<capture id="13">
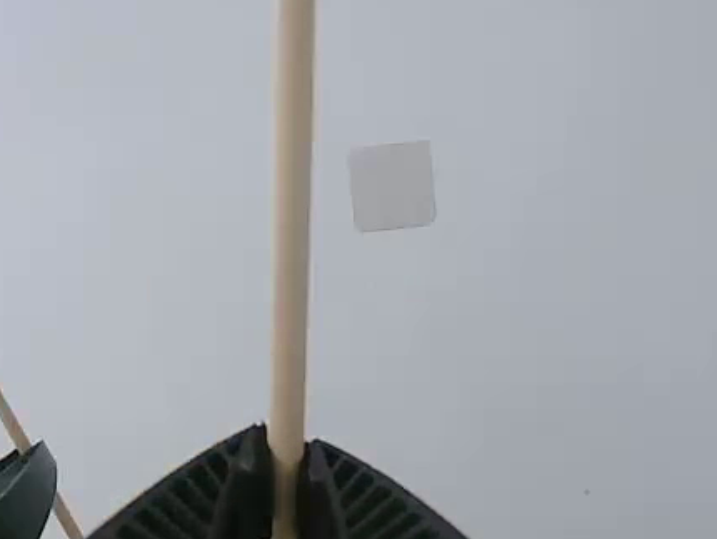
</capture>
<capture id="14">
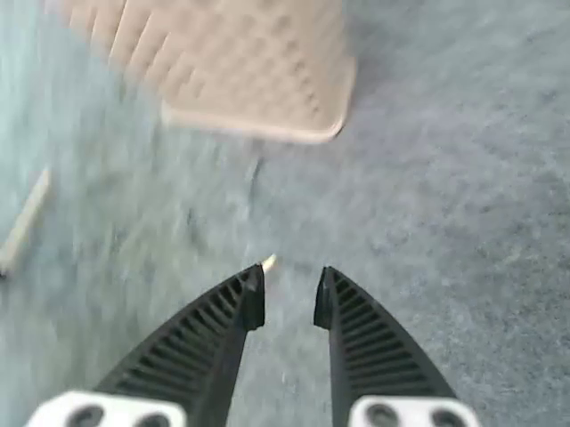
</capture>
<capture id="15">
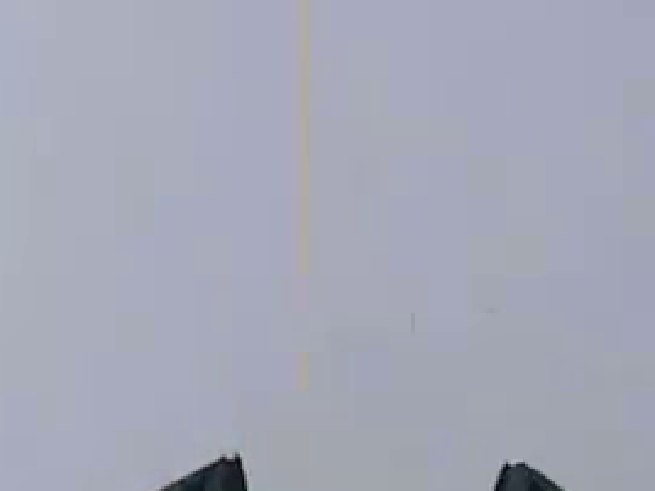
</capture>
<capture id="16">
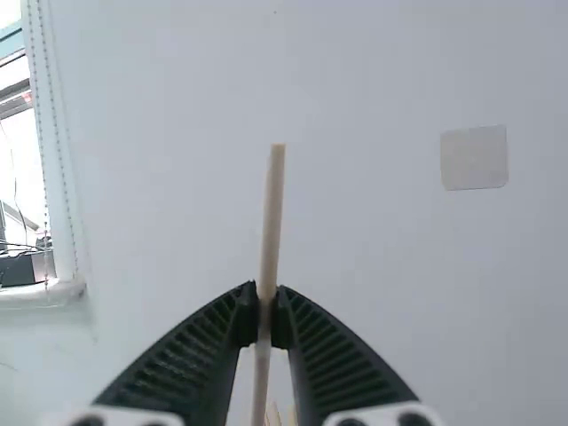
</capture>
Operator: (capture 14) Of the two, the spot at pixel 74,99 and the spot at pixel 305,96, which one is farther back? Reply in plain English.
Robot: The spot at pixel 74,99, it's more distant.
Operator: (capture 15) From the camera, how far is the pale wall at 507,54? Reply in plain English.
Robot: About 311 mm from the camera.
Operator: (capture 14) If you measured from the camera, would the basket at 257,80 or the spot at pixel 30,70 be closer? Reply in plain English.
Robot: Pretty sure it's the basket at 257,80.
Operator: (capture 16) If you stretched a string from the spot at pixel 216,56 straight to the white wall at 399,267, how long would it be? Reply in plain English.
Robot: It comes to 298 mm.
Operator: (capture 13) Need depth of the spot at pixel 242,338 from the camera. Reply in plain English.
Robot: Around 532 mm.
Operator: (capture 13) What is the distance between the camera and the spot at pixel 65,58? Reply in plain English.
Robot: Around 519 mm.
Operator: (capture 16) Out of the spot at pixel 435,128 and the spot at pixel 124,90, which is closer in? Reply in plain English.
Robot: the spot at pixel 435,128
